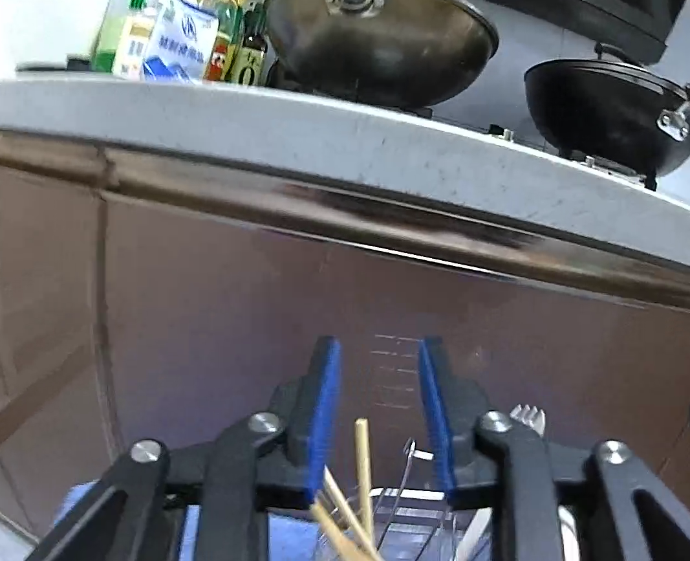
Operator: How much distance separates the camera from the point at (652,194), in inches?
Robot: 8
Operator: How long would a straight line from the point at (238,274) to the point at (541,50) be, in inches?
Robot: 32
Operator: Which of the point at (541,50) and the point at (551,497) is the camera farther from?
Robot: point at (541,50)
Operator: Has the point at (153,136) got more than 4 inches of space between it and the camera? Answer yes or no.
Robot: yes
Operator: What is the direct line distance between the point at (551,497) and the point at (153,136), in inches?
Robot: 10
